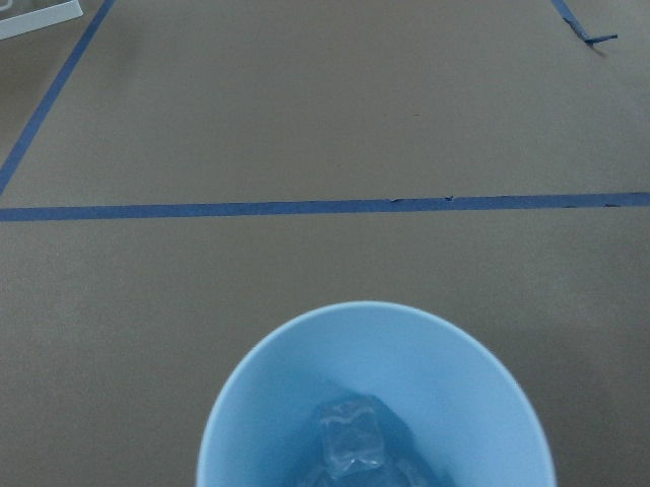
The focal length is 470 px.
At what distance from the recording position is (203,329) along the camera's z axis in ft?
0.721

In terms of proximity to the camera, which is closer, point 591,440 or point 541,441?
point 541,441

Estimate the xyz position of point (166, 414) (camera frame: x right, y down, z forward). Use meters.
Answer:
(-0.066, 0.070, 0.196)

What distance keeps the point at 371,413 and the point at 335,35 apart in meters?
0.320

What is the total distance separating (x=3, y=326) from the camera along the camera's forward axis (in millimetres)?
224

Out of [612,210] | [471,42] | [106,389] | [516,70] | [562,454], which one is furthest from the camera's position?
[471,42]

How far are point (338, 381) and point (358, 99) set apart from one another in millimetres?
232

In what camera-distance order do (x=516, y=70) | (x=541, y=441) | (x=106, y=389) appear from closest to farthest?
(x=541, y=441) → (x=106, y=389) → (x=516, y=70)

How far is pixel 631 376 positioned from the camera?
20.0 centimetres

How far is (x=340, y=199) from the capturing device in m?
0.269

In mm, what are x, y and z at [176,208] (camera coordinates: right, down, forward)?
(-85, -21, 268)

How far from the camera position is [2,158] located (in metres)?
0.299

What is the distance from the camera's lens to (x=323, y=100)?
327mm

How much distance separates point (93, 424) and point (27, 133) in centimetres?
21.7

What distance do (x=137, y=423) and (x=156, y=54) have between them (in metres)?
0.292

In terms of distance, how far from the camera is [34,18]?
399 mm

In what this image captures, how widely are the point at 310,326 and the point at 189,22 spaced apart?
366 millimetres

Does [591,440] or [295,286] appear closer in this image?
[591,440]

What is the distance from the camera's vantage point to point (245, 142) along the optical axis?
0.302 m

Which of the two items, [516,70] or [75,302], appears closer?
[75,302]

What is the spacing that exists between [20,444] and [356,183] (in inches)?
8.02

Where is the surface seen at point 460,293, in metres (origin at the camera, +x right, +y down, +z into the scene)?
(0.065, 0.023, 0.228)

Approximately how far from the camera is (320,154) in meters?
0.293
